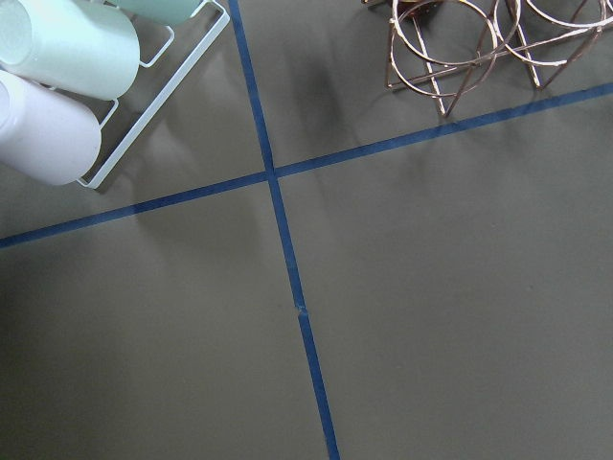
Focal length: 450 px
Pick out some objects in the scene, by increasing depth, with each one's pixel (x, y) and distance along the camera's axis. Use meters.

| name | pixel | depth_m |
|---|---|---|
| white cup | [82, 47] | 0.322 |
| white cup | [50, 137] | 0.327 |

